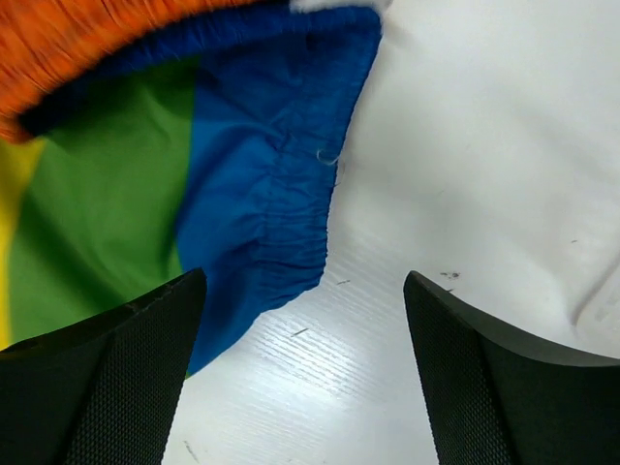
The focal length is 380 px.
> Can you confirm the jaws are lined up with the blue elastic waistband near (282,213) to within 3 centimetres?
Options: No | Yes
Yes
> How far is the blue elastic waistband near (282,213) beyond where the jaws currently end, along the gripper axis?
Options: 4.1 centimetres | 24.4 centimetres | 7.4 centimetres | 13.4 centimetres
4.1 centimetres
